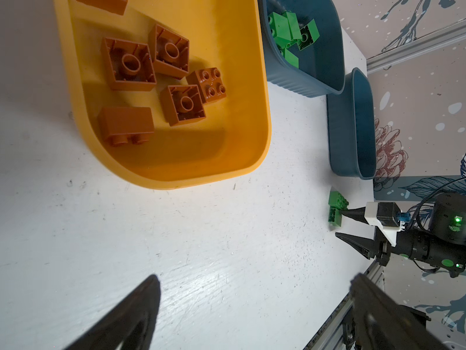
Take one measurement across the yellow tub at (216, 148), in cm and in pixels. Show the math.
Physical size ≈ 16.6 cm
Edges: (70, 99), (265, 76)
Size in the image = √((265 − 70)² + (99 − 76)²) = 196 px
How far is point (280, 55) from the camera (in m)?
0.240
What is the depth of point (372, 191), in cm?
72.7
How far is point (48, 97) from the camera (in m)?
0.142
